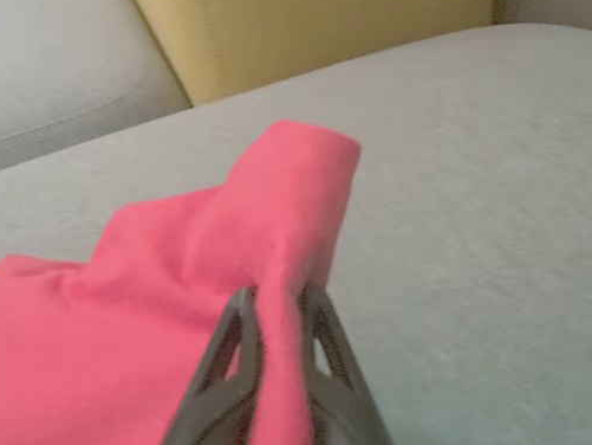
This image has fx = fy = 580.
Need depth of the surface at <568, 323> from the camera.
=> Depth: 19.8 cm.
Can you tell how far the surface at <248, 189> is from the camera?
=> The surface at <248, 189> sits about 12.0 cm away.
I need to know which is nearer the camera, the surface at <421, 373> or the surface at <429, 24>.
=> The surface at <421, 373> is nearer the lens.
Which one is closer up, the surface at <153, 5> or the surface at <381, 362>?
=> The surface at <381, 362> is nearer.
